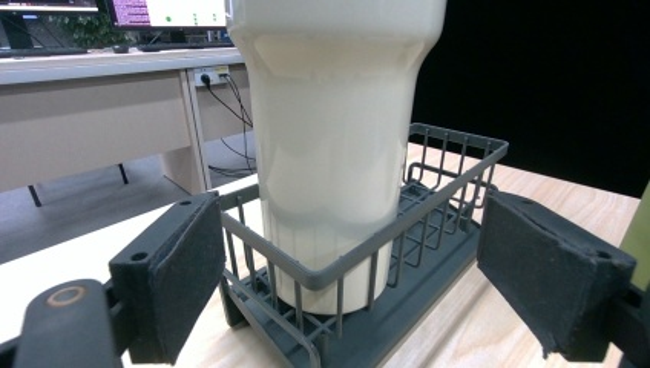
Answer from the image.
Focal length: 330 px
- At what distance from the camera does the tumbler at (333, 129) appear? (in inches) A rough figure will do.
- 6 inches
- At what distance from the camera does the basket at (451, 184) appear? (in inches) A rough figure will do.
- 8 inches
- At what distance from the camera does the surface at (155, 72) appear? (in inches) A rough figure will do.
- 54 inches
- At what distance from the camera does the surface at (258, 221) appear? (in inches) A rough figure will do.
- 15 inches
